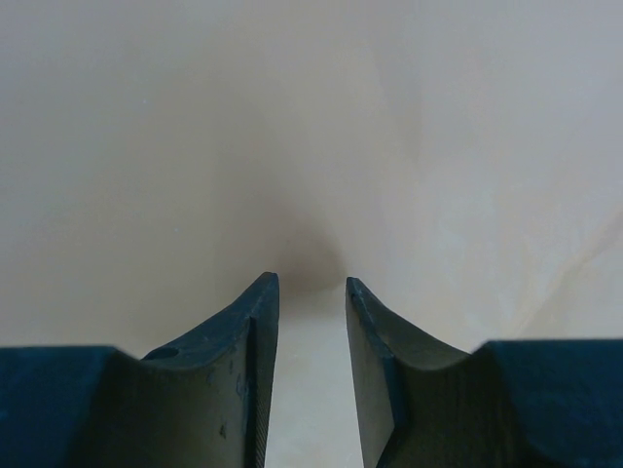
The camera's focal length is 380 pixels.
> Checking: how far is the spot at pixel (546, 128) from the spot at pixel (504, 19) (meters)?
I get 0.052 meters.
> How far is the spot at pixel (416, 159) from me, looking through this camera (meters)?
Roughly 0.164 meters.
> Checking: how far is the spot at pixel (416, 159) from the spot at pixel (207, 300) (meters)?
Straight line: 0.106 meters.
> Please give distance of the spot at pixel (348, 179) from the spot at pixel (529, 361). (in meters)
They're about 0.131 meters apart.
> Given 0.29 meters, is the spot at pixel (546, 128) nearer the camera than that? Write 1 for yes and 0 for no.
1
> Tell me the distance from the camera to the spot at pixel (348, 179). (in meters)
That's 0.160 meters.
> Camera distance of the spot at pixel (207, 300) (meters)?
Roughly 0.154 meters from the viewpoint.
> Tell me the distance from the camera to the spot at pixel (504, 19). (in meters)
Estimated at 0.165 meters.
